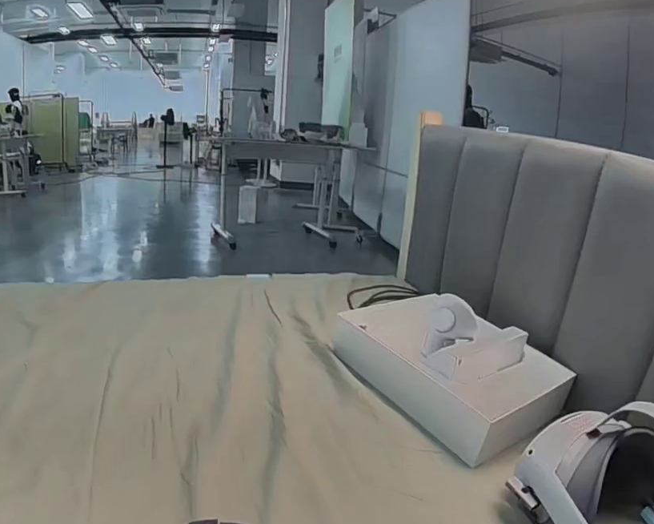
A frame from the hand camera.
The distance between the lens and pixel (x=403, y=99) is 332.7 cm.
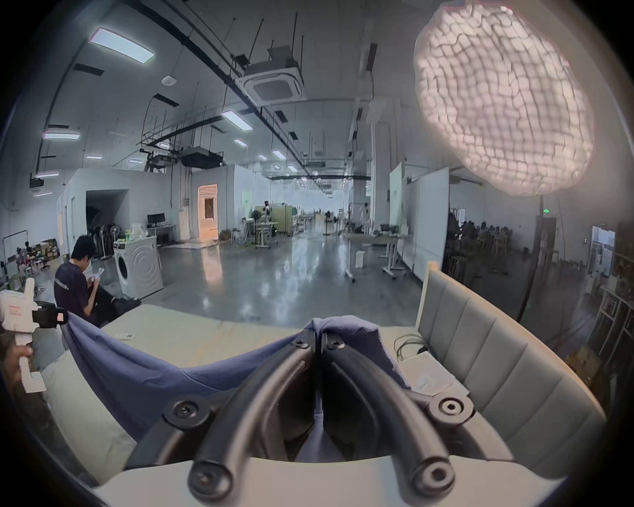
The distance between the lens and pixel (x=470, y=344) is 47.3 cm.
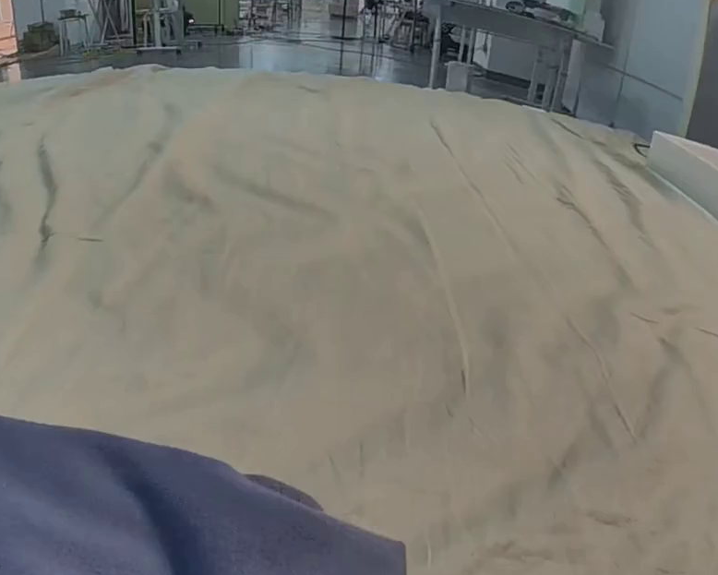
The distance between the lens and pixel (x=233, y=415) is 18.3 cm.
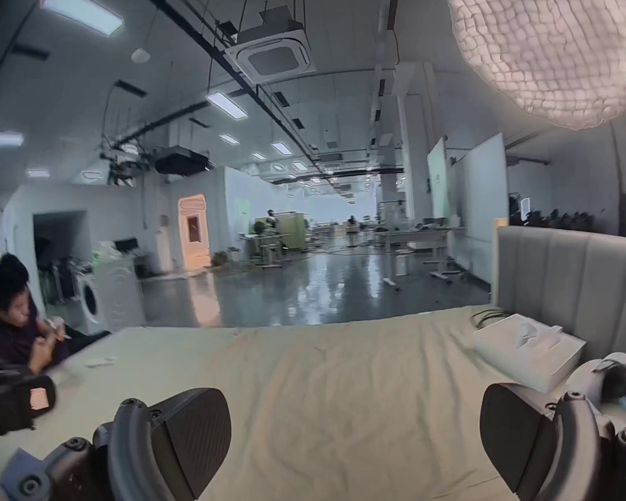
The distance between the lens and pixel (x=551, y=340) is 41.5 cm.
